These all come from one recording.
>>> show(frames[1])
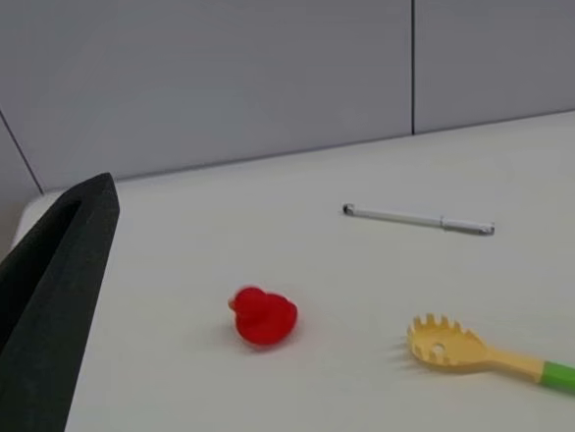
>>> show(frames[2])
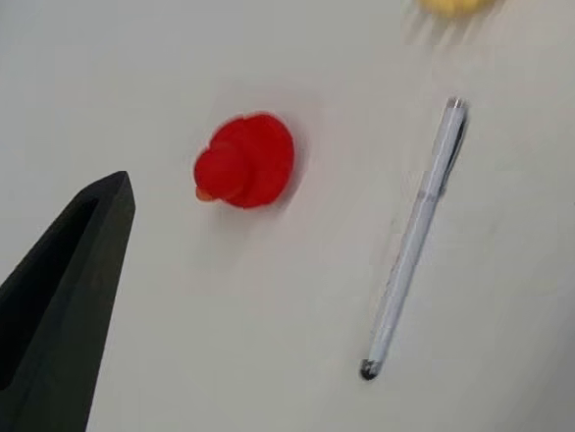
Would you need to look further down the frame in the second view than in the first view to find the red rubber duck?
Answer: No
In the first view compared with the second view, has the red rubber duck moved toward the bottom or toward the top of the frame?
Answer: Toward the bottom
